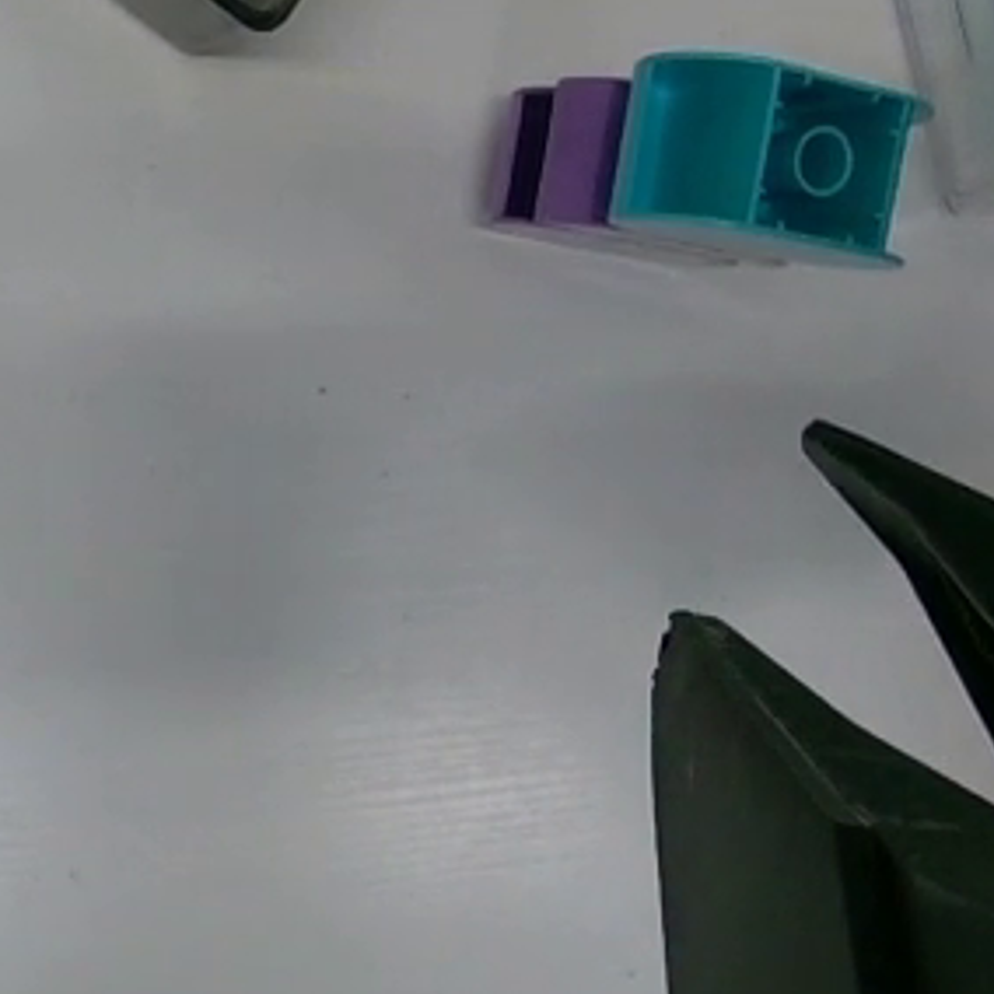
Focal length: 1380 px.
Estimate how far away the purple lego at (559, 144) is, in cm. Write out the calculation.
Real size ~ 3.2 cm
Opposite edges: (545, 226), (571, 78)
Size in the image = sqrt((571 - 545)**2 + (226 - 78)**2) = 150 px
Distance = focal length * real size / size in the image = 1380 * 3.2 / 150 = 29.4 cm
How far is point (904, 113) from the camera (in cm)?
26.4
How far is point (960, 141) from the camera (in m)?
0.38
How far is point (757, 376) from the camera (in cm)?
37.7
